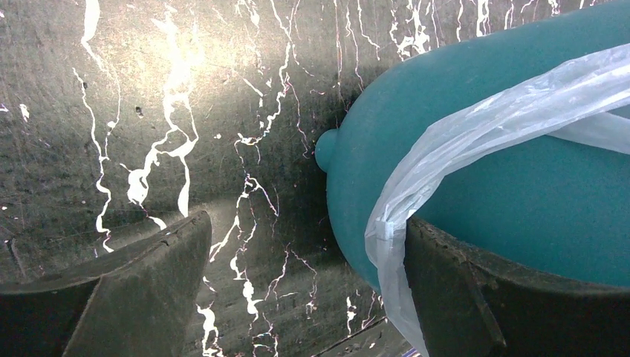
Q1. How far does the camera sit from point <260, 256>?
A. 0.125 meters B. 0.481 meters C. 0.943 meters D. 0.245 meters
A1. D. 0.245 meters

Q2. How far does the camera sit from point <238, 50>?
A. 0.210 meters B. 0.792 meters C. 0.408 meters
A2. A. 0.210 meters

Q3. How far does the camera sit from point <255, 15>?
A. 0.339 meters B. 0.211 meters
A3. B. 0.211 meters

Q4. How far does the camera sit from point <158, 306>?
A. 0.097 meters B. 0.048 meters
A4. A. 0.097 meters

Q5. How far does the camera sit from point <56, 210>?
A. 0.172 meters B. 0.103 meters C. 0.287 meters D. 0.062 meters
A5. A. 0.172 meters

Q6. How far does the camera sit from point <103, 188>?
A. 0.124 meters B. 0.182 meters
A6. B. 0.182 meters

